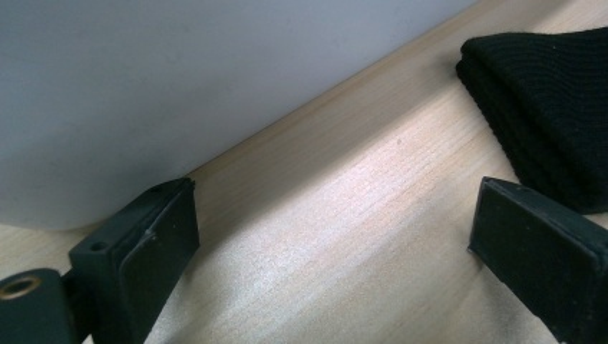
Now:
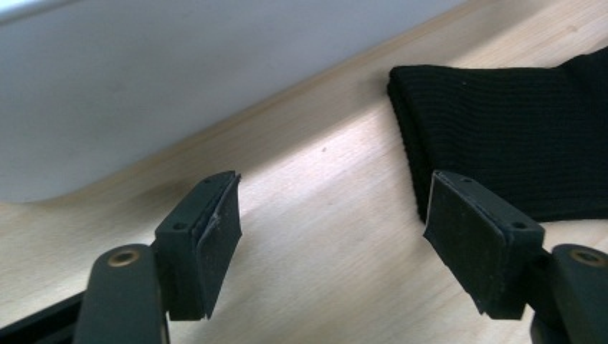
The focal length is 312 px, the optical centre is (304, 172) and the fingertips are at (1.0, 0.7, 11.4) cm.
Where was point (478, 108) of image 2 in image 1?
[573, 76]
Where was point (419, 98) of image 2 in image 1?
[511, 64]
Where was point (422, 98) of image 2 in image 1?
[515, 64]
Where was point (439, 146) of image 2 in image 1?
[553, 113]
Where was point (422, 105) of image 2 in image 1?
[517, 71]
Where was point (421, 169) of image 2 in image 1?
[531, 147]
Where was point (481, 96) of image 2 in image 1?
[573, 63]
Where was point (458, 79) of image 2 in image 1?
[547, 43]
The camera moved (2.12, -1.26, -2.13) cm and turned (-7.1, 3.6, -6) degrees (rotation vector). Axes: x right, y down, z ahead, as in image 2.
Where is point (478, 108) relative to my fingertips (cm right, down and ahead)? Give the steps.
Same point in image 1: (573, 76)
Lens distortion: small
With the camera's turn undone = (573, 76) rotated by (7.1, -3.6, 6) degrees = (561, 66)
Shift in x = 561 - 478 = 83 px
Pixels from centre = 561 - 304 = 257 px
Depth = (focal length * move right - pixels from centre * move ahead) / shift = (312 * 2.12 - 257 * (-2.13)) / 83 = (661.44 - (-547.41)) / 83 = 1208.85 / 83 = 14.6 cm
Right of the camera = (x - centre x) * depth / focal length = (478 - 304) * 14.6 / 312 = 8.1 cm
Down from the camera = (y - centre y) * depth / focal length = (108 - 172) * 14.6 / 312 = -3.0 cm
From the fingertips = (right, down, depth) - fingertips = (8.1, -3.0, 14.6) - (1.0, 0.7, 11.4) = (7.1, -3.7, 3.2) cm
Between the fingers? no
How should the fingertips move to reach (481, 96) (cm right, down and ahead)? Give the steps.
Same point in image 1: (573, 63)
Lens distortion: small
With the camera's turn undone = (573, 63) rotated by (7.1, -3.6, 6) degrees = (563, 53)
Shift in x = 563 - 481 = 82 px
Pixels from centre = 563 - 304 = 259 px
Depth = (focal length * move right - pixels from centre * move ahead) / shift = (312 * 2.12 - 259 * (-2.13)) / 82 = (661.44 - (-551.67)) / 82 = 1213.11 / 82 = 14.8 cm
Right of the camera = (x - centre x) * depth / focal length = (481 - 304) * 14.8 / 312 = 8.4 cm
Down from the camera = (y - centre y) * depth / focal length = (96 - 172) * 14.8 / 312 = -3.6 cm
From the fingertips = (right, down, depth) - fingertips = (8.4, -3.6, 14.8) - (1.0, 0.7, 11.4) = (7.4, -4.3, 3.4) cm
Between the fingers? no
